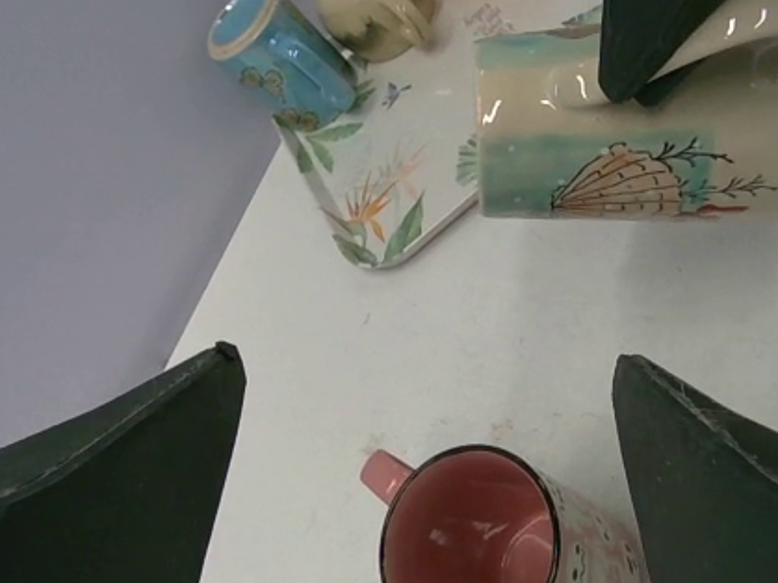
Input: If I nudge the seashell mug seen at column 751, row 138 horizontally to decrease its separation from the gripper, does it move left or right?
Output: left
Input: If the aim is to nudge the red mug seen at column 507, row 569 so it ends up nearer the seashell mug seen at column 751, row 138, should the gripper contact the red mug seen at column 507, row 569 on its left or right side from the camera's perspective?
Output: left
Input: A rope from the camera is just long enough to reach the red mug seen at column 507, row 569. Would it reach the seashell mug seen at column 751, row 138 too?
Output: yes
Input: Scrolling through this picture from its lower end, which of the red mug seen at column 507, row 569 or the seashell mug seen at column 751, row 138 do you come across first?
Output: the red mug
